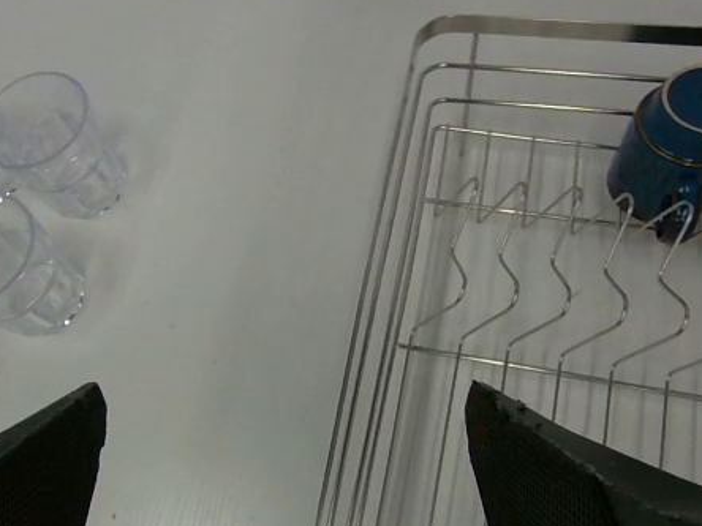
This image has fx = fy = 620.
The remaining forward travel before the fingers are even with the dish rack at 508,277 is 0.21m.
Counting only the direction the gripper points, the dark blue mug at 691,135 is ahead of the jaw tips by 0.21m.
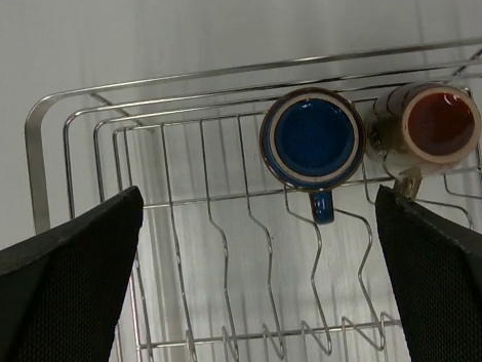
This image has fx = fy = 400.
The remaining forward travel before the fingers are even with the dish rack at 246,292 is 0.04m.
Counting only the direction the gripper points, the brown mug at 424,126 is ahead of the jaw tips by 0.06m.
